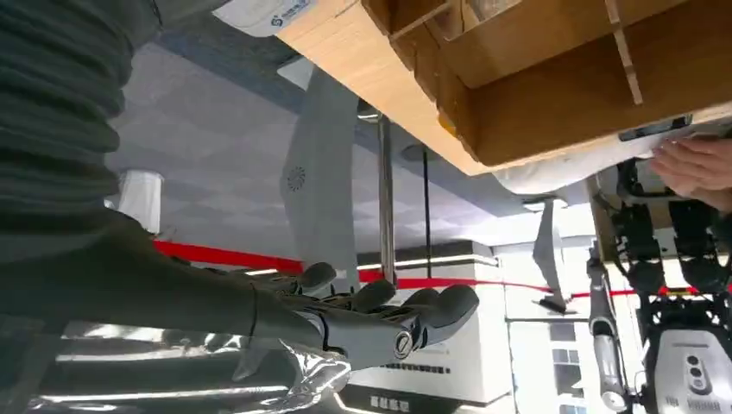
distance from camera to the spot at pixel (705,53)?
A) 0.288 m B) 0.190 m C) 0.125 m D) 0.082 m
B
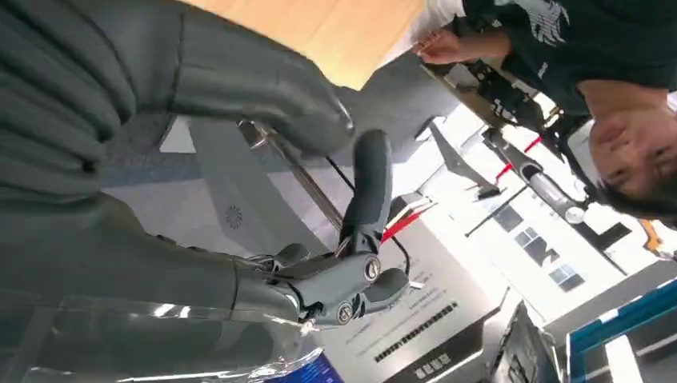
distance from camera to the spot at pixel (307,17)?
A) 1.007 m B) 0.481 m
B
